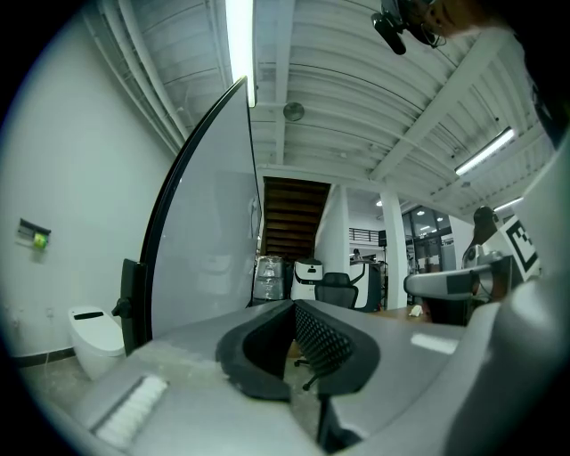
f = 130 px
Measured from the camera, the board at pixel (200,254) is 0.3 meters away.
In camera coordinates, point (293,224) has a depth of 3.2 meters.
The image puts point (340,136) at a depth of 1.6 meters.
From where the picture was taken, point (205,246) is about 0.3 meters away.
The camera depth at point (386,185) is 2.1 meters.
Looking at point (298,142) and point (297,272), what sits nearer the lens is point (298,142).
